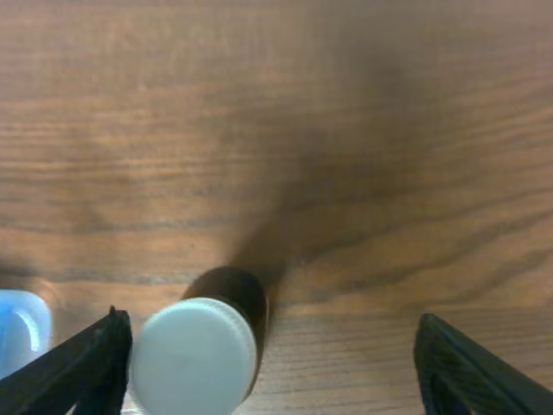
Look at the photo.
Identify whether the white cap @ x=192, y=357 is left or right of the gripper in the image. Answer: left
